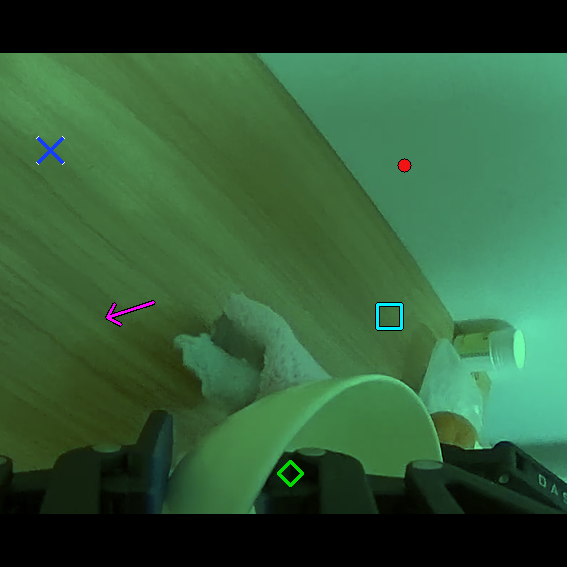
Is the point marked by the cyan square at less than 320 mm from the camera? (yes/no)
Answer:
no
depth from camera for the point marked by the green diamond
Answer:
roughly 105 mm
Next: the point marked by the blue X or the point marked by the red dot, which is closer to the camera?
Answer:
the point marked by the blue X
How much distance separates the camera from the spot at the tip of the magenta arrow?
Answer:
roughly 298 mm
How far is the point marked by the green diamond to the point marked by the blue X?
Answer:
roughly 249 mm
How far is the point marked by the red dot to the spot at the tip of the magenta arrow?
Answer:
roughly 316 mm
